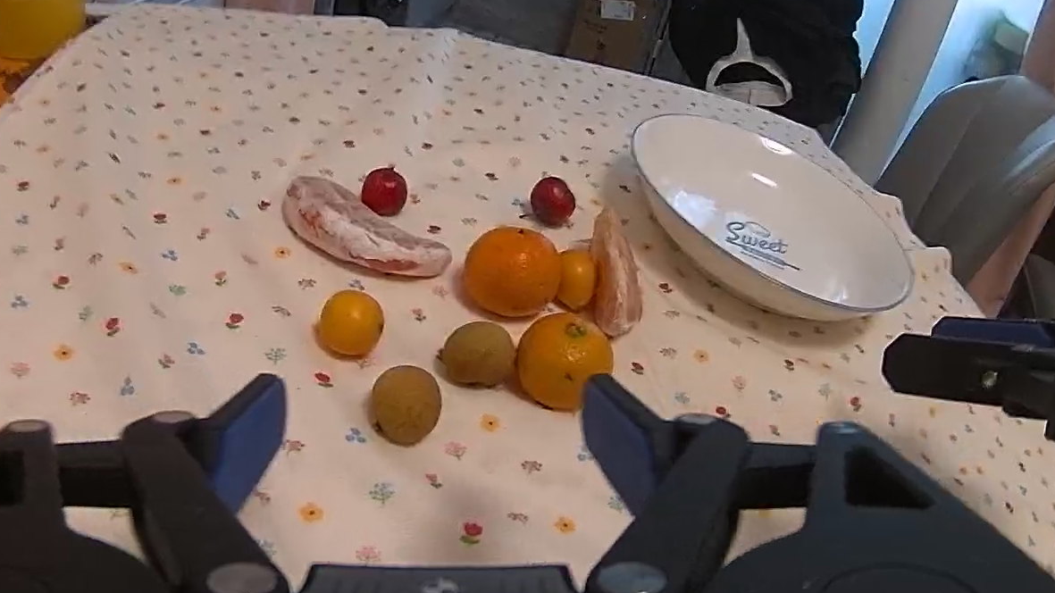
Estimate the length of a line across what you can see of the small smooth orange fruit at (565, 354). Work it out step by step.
True span: about 3.8 cm
Edges: (530, 396), (592, 324)
Apparent span = sqrt((592 - 530)^2 + (396 - 324)^2) = 95 px
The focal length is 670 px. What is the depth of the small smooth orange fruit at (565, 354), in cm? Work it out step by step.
Distance = focal length * true span / apparent span = 670 * 3.8 / 95 = 26.8 cm
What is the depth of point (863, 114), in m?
1.242
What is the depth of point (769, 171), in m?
0.455
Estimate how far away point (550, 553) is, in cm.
20.7
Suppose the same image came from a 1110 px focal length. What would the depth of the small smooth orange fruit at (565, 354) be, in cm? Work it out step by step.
Distance = focal length * true span / apparent span = 1110 * 3.8 / 95 = 44.4 cm
